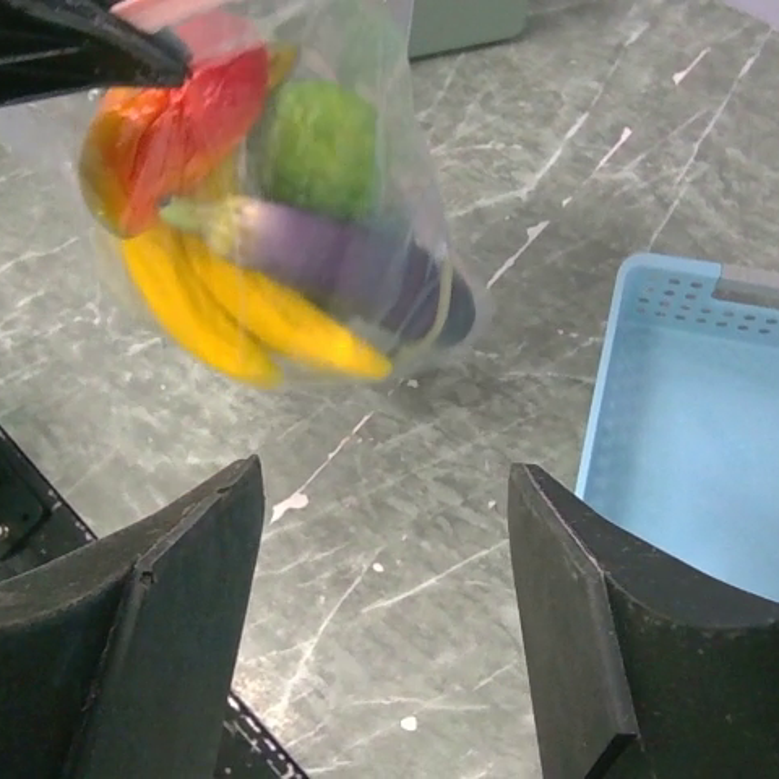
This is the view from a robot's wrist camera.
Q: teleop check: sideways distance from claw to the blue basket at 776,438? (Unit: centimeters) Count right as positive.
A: 26.6
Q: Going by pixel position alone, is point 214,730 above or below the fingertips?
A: below
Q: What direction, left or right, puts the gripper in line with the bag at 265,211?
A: left
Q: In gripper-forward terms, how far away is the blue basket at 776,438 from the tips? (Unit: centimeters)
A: 21.5
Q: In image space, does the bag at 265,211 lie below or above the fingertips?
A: above
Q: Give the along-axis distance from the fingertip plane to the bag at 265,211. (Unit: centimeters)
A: 17.8
